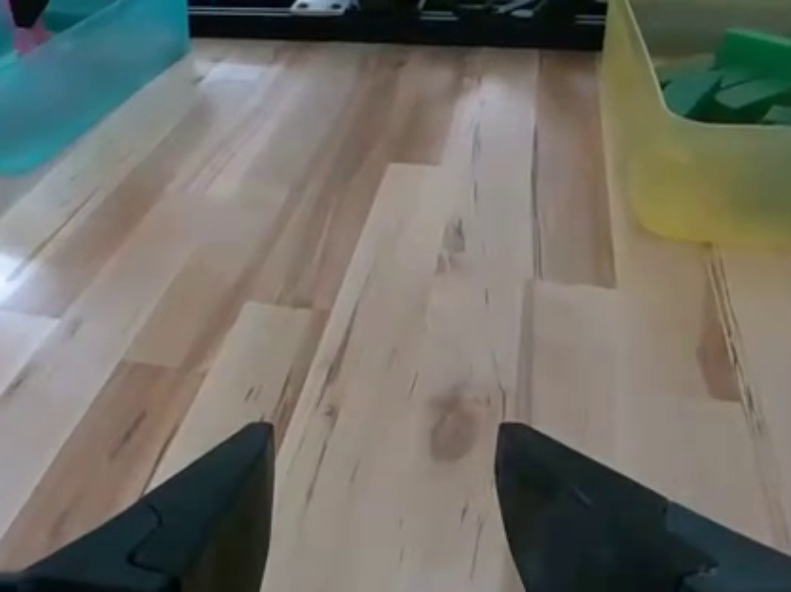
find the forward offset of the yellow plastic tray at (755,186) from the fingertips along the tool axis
209mm
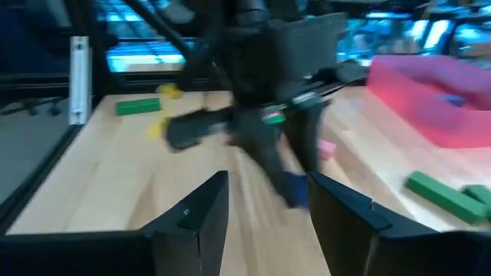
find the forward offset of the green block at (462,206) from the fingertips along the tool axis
123mm
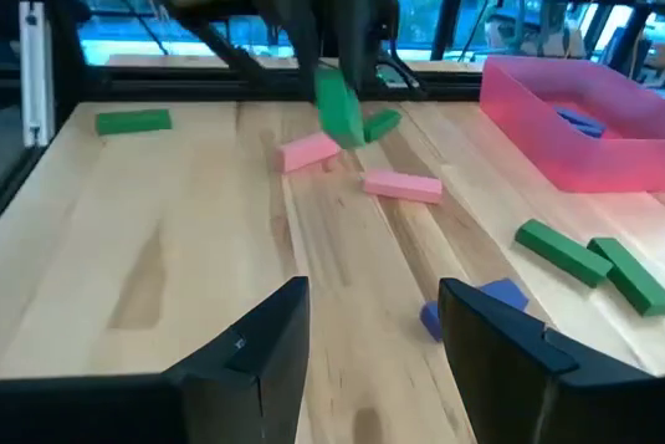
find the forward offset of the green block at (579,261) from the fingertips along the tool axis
197mm
